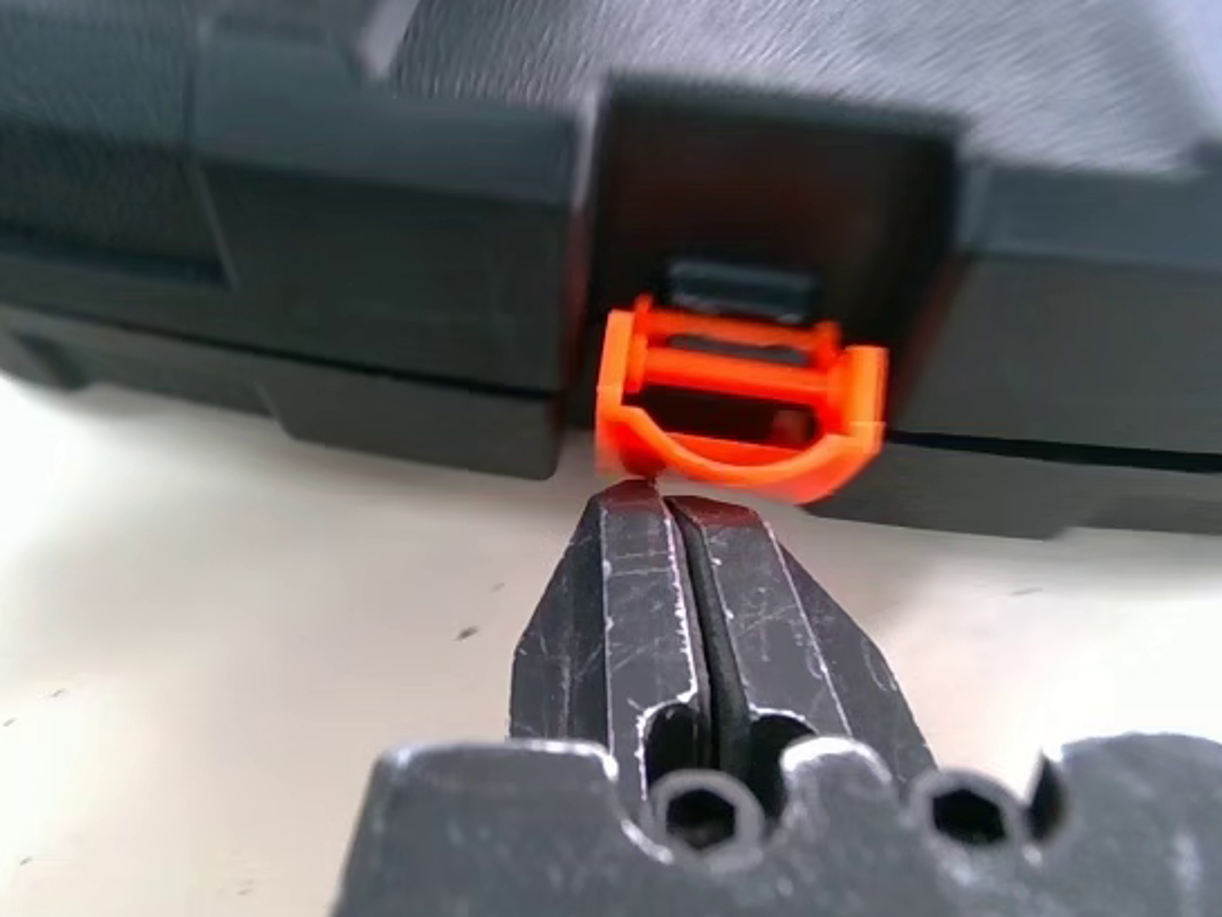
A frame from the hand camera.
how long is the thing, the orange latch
1.2 in
